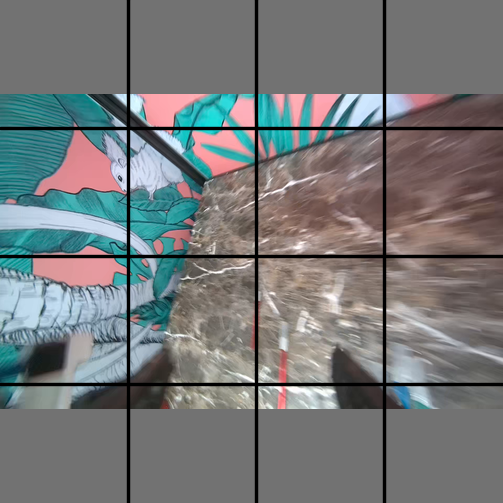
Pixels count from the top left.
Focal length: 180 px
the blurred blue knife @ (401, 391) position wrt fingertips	20.8 cm right, 17.3 cm down, 7.7 cm forward.
